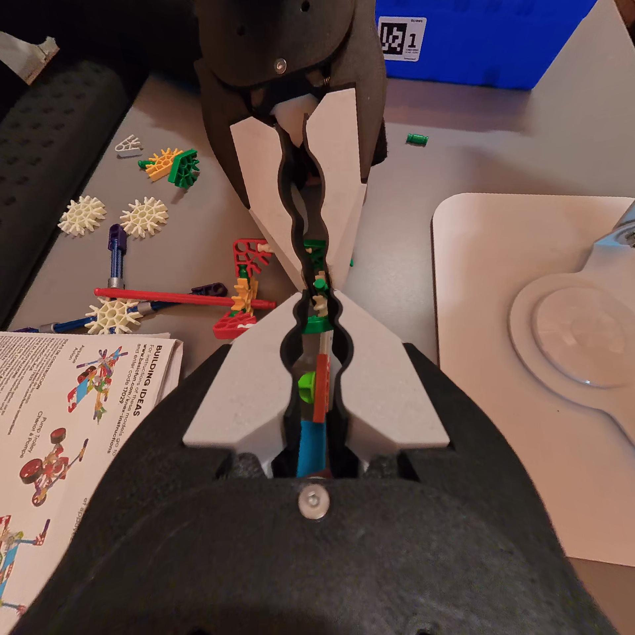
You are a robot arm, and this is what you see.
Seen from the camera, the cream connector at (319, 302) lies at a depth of 148 millimetres.
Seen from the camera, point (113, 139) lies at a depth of 264 millimetres.
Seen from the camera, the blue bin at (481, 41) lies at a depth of 226 millimetres.
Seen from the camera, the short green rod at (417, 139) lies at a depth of 232 millimetres.
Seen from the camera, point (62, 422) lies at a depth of 146 millimetres.
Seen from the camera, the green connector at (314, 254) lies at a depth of 165 millimetres.
